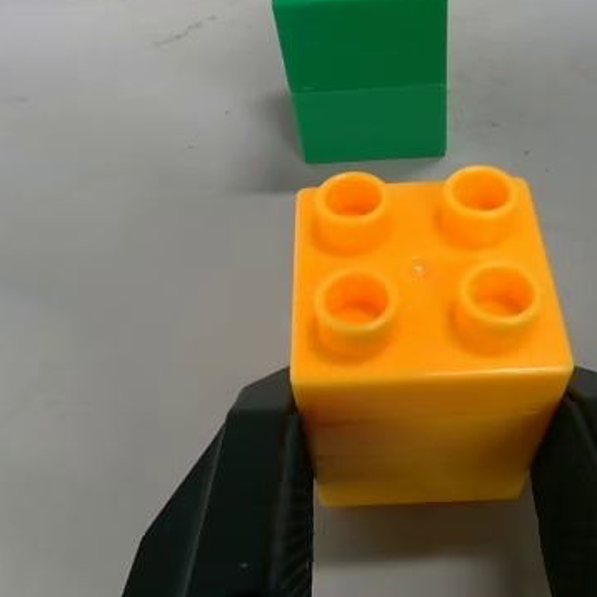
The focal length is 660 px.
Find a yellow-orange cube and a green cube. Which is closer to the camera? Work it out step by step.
Yellow-orange cube: pixel (426, 341), depth ≈ 7.4 cm
Green cube: pixel (362, 49), depth ≈ 11.8 cm
Comparison: 7.4 < 11.8
Closer: yellow-orange cube
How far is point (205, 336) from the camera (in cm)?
11.2
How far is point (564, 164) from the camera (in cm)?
13.3
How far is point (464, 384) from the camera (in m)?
0.073
